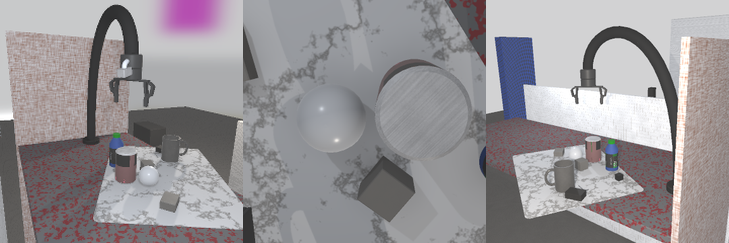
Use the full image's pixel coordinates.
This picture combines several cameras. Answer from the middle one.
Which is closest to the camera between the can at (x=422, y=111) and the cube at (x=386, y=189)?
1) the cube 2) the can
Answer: 2) the can
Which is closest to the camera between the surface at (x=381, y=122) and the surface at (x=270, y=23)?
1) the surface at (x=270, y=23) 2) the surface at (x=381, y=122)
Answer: 2) the surface at (x=381, y=122)
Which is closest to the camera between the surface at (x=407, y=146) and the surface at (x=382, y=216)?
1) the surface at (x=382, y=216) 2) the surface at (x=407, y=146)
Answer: 2) the surface at (x=407, y=146)
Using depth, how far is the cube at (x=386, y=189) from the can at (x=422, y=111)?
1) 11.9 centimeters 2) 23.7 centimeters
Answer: 1) 11.9 centimeters
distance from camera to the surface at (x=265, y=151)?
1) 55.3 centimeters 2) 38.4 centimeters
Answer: 2) 38.4 centimeters
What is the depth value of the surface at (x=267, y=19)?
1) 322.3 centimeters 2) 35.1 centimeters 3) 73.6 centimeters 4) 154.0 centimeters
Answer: 2) 35.1 centimeters
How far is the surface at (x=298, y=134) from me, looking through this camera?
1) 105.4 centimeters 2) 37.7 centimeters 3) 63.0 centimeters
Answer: 2) 37.7 centimeters
